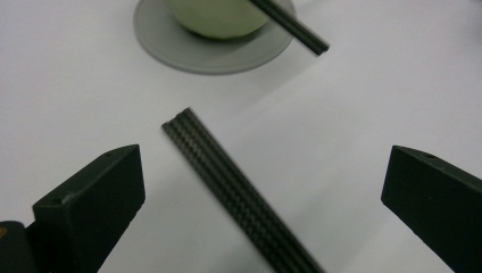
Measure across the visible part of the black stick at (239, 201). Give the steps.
True span ≈ 2.3 cm
Endpoints: (227, 212), (255, 189)
Span in the image = √((255 - 227)² + (212 - 189)²) = 36 px
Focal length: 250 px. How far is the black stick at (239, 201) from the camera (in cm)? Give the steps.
Distance from the camera = focal length · true span / span in the image = 250 · 2.3 / 36 = 16.0 cm
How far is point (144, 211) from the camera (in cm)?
15.5
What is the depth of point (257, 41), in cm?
22.4
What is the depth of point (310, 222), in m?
0.155
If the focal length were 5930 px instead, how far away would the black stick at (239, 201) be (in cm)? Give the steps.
Distance from the camera = focal length · true span / span in the image = 5930 · 2.3 / 36 = 378.9 cm
